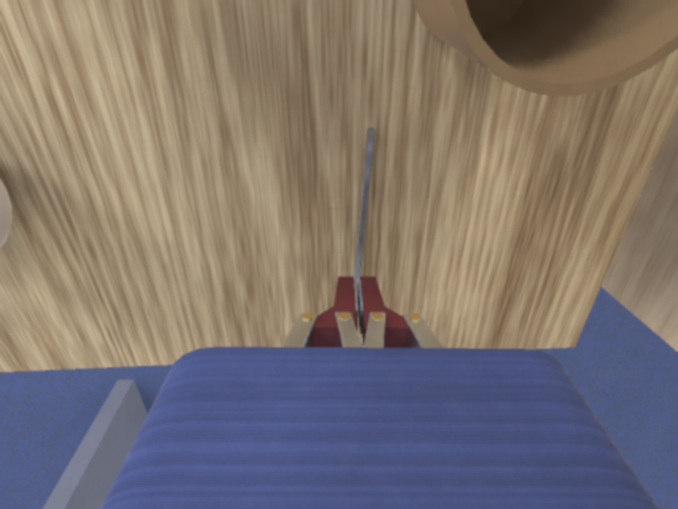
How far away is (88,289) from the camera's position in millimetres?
205

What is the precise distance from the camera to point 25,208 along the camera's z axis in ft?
0.589

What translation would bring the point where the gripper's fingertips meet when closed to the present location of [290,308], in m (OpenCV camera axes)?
(-0.037, 0.015, 0.036)

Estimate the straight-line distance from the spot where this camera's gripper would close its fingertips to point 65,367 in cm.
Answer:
19.6

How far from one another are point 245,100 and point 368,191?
0.070 metres

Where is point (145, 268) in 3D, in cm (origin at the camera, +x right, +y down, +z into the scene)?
(-10.5, 0.8, 20.0)

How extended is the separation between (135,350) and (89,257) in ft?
0.220

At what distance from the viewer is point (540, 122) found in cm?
17.3

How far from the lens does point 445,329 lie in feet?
0.768

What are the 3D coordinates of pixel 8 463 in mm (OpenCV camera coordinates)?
(-1298, 819, 1446)

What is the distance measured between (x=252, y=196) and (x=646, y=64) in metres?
0.152

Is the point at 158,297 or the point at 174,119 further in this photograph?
the point at 158,297

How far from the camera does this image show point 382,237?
0.652 ft

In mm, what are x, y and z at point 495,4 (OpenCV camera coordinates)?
(62, -98, 145)

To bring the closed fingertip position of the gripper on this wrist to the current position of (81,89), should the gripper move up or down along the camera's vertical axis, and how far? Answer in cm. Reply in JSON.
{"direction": "up", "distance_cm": 8.6}

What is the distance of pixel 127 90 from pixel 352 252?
0.418 feet

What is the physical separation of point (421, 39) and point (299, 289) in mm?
137

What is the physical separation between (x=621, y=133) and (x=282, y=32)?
0.165 metres

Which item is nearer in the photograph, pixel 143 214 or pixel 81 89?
pixel 81 89

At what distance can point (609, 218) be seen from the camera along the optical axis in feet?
0.658

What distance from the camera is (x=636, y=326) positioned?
1.268m

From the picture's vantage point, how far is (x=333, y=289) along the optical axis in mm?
214

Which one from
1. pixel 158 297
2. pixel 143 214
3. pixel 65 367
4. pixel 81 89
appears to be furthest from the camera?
pixel 65 367

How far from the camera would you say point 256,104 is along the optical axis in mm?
162

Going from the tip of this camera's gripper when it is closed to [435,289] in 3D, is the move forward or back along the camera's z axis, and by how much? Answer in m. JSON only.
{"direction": "forward", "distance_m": 0.035}

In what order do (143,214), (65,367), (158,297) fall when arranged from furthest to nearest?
(65,367), (158,297), (143,214)
